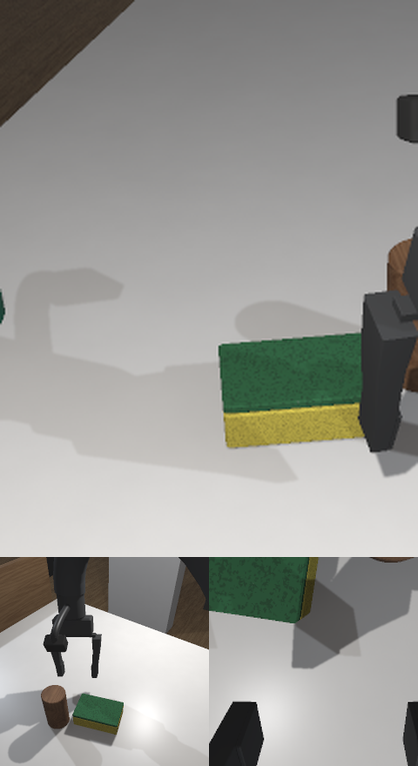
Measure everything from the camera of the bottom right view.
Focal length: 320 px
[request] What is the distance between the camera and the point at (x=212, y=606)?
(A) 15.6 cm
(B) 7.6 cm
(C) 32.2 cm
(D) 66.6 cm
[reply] (A)
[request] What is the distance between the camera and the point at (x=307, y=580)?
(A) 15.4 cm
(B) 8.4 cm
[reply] (A)
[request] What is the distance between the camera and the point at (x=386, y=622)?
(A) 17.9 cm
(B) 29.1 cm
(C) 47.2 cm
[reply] (A)
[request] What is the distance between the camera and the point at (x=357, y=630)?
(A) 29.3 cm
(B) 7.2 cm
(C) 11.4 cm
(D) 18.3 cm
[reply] (D)
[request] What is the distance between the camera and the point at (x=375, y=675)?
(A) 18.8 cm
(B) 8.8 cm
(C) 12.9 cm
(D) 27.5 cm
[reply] (A)
